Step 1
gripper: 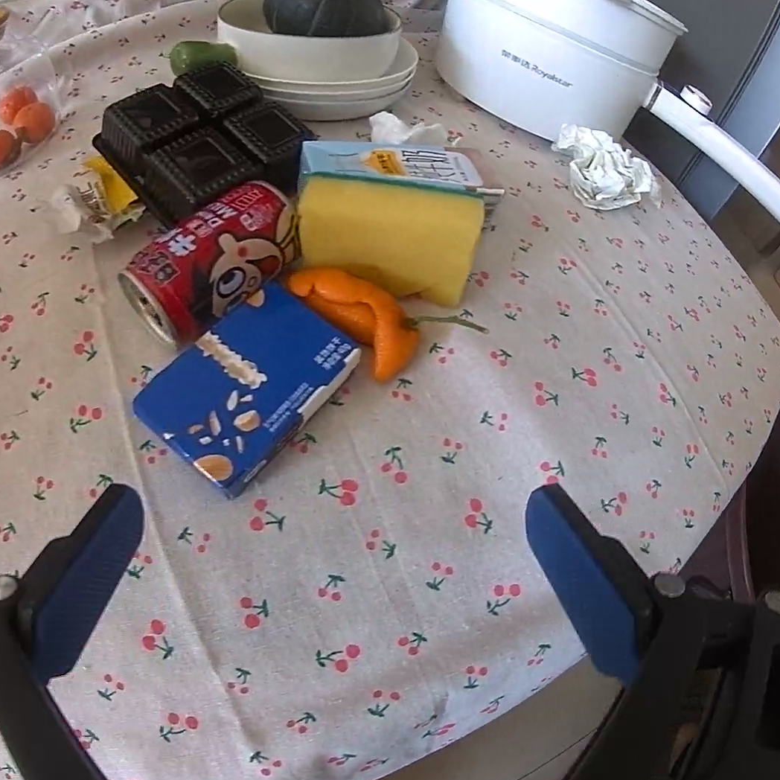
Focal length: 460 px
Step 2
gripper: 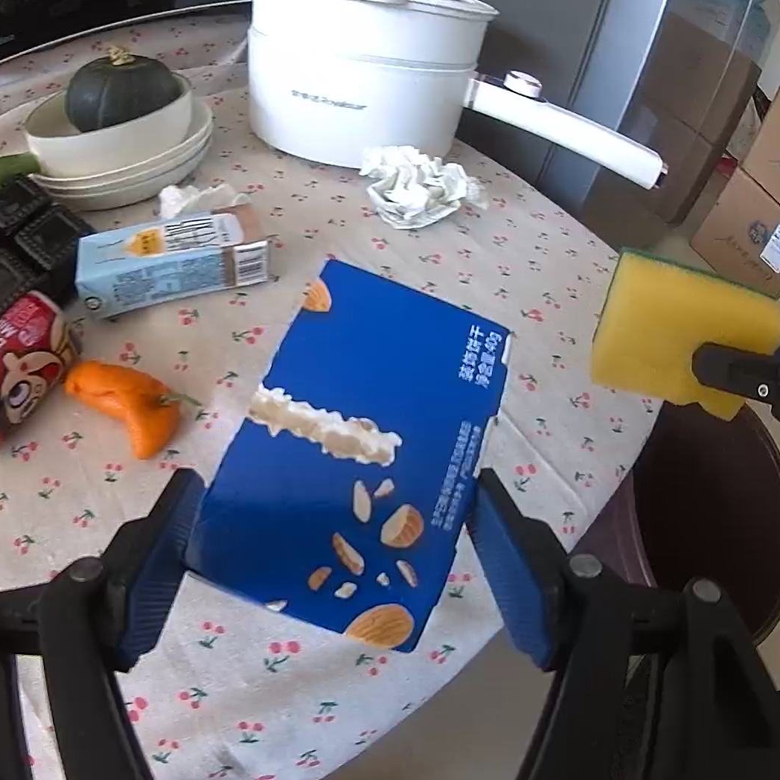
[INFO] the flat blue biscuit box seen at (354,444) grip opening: 5.7 cm
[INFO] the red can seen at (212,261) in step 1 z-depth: 19.6 cm
